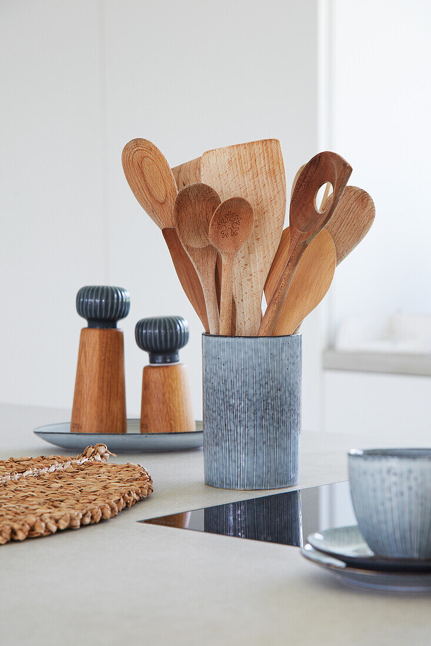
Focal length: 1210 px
(1) Please work out how wide the blue-grey ceramic vase is. Give it in m.
Solution: 0.10 metres
(2) For a 0.03 metres opening, is the pepper mill at pixel (100, 362) narrow enough? Return a boolean.
Solution: False
(3) Tell me how long the ceramic tray at pixel (122, 438) is, end to end. Give it in m.
Solution: 0.19 metres
(4) Which one's longer overall, the pepper mill at pixel (100, 362) or the blue-grey ceramic vase?
Solution: The pepper mill
